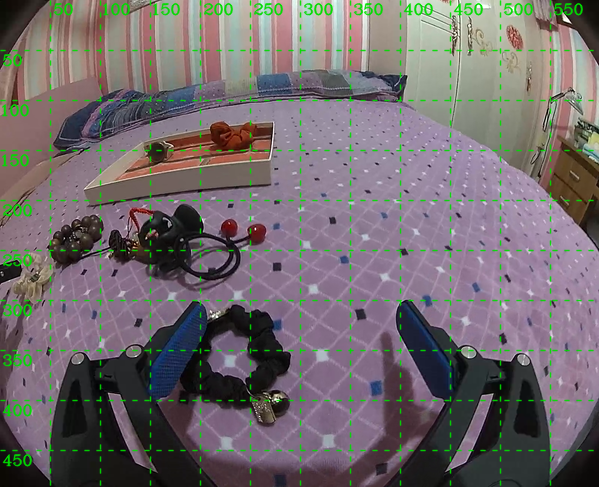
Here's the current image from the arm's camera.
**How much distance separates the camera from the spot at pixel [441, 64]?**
Approximately 878 mm

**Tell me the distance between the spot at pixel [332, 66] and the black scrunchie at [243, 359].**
Approximately 1892 mm

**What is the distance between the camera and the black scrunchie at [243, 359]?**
Approximately 118 mm

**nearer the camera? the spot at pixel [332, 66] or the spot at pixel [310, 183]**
The spot at pixel [310, 183]

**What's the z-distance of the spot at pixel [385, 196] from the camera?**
Approximately 253 mm

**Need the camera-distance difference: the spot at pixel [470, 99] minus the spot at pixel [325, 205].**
Approximately 753 mm

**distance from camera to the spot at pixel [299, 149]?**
Approximately 394 mm

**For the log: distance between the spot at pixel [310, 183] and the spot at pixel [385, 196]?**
Approximately 97 mm

